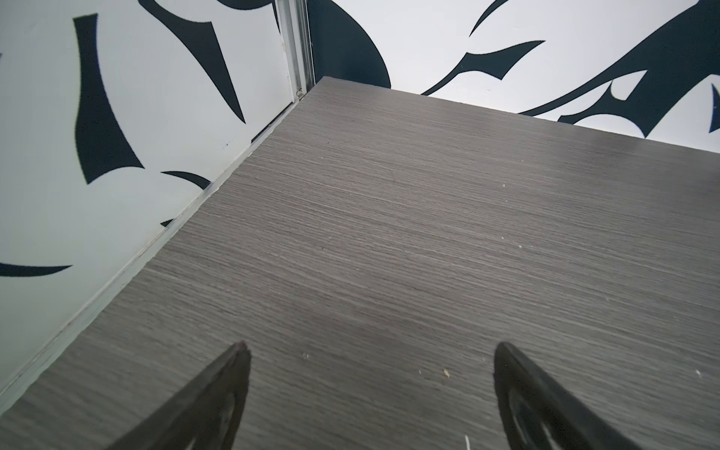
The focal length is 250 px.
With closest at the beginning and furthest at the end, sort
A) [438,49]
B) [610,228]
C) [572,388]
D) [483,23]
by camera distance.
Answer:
[572,388], [610,228], [483,23], [438,49]

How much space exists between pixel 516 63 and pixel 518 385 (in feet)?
1.35

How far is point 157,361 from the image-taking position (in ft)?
0.51

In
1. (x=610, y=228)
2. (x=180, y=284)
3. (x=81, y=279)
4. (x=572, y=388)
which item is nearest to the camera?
(x=572, y=388)

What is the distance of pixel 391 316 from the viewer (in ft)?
0.58

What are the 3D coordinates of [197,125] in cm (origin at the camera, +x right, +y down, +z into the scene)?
(-19.6, -9.6, 28.7)

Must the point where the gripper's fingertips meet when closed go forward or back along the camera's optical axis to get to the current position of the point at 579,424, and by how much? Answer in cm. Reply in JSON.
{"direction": "back", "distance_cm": 4.2}

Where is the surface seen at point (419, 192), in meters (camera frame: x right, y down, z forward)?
(0.052, -0.022, 0.260)

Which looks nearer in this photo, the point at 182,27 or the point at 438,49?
the point at 182,27

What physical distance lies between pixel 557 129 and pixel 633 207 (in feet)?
0.45

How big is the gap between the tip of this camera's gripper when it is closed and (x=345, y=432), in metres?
0.07

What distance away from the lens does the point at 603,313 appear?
0.607ft

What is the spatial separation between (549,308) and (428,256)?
9.3 centimetres

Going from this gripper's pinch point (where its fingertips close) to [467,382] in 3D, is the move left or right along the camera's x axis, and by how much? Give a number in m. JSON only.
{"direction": "right", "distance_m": 0.061}

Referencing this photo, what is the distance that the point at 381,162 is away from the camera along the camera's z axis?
0.29 m

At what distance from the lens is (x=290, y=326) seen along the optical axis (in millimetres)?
170

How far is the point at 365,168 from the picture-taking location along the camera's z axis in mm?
279

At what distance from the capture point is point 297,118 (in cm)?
33.2

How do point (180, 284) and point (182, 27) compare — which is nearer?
point (180, 284)

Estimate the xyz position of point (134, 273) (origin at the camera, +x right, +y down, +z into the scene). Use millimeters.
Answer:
(-177, 41, 189)

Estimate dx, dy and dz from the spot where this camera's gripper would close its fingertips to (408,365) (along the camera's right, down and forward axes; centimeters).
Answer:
(2.6, 3.8, 6.5)

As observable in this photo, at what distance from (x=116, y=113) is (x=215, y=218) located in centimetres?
11.3

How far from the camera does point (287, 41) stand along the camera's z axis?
39.6 cm

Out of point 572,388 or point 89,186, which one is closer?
point 572,388

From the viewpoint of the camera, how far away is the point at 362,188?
259 millimetres

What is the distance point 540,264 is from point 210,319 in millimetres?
256

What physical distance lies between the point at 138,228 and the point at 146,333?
0.13 metres
